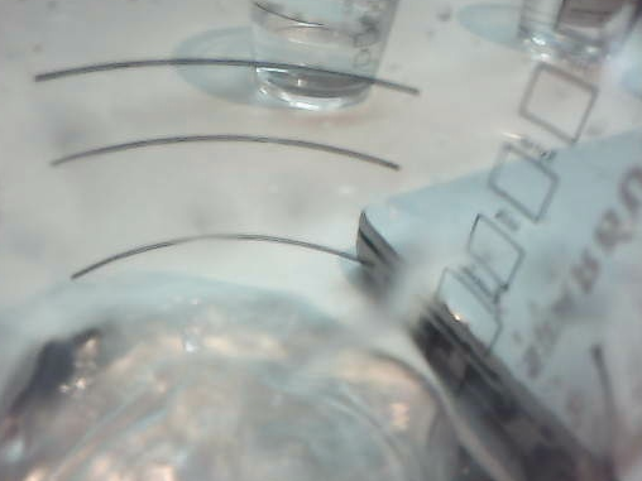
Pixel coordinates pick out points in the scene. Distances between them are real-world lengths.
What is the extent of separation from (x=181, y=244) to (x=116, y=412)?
0.07 m

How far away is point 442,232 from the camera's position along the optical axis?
0.559 feet

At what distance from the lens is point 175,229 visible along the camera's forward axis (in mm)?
189

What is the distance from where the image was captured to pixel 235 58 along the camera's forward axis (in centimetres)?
30.1

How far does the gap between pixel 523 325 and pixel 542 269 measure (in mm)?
25

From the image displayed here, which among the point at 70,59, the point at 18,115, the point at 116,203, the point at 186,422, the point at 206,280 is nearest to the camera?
the point at 186,422

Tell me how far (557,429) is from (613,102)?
0.823 ft

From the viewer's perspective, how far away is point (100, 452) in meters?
0.11

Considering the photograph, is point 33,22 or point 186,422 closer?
point 186,422

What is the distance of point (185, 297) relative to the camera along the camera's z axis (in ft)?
0.52

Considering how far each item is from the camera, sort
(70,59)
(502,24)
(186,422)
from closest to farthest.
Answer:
1. (186,422)
2. (70,59)
3. (502,24)

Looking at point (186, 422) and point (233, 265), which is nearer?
point (186, 422)

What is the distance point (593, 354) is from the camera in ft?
0.46

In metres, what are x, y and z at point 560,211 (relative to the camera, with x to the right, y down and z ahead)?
(0.077, -0.009, 0.188)

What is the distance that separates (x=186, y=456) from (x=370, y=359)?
0.05 metres

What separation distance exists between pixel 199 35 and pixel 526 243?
22.7 centimetres

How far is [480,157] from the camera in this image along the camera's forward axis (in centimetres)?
25.4

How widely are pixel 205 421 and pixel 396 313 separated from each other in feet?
0.22

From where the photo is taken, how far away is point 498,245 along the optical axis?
0.556 feet

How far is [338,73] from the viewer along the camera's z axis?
261mm

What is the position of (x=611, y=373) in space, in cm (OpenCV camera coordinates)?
(6.7, 3.1, 13.8)

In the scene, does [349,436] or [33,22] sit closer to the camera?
[349,436]

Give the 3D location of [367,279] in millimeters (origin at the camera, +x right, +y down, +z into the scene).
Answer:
(14, 12, 179)
